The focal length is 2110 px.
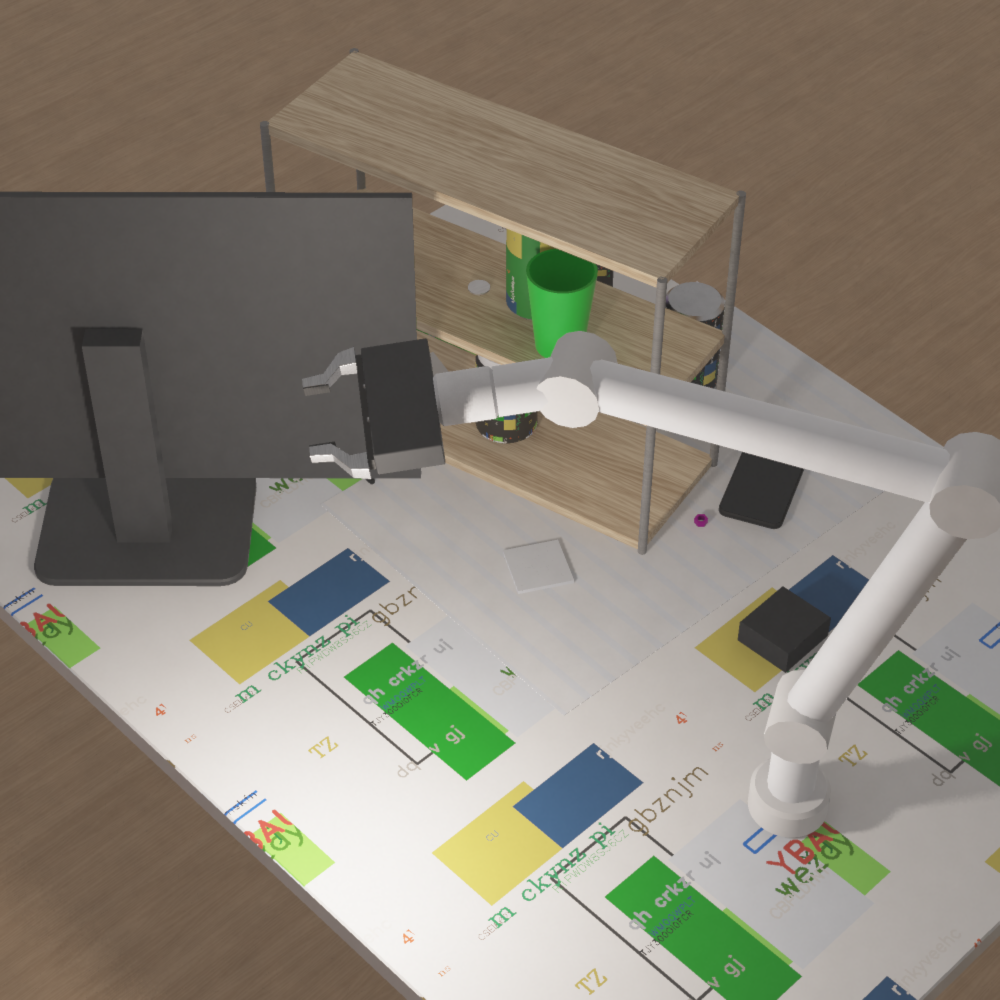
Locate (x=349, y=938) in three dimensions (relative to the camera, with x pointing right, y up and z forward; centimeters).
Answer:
(-13.5, -39.3, 189.2)

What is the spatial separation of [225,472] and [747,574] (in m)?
0.548

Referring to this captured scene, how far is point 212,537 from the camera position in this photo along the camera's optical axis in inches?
86.90

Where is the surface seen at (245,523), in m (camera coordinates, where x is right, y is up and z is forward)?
(-0.268, -0.025, 2.222)

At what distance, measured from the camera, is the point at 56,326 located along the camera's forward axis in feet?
6.653

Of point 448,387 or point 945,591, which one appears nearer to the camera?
point 448,387

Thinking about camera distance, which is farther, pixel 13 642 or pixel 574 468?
pixel 13 642

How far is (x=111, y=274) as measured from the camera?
1982 millimetres

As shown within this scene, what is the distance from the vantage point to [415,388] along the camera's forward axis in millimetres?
1795

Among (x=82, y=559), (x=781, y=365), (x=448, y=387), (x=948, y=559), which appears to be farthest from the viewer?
(x=781, y=365)

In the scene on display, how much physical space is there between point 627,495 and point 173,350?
0.514 metres

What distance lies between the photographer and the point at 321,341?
6.698ft

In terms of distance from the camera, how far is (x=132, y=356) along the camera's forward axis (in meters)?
2.020

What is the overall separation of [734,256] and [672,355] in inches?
4.79

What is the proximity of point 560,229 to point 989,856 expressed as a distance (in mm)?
706

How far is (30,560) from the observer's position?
219.7cm

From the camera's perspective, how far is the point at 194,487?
7.413 ft
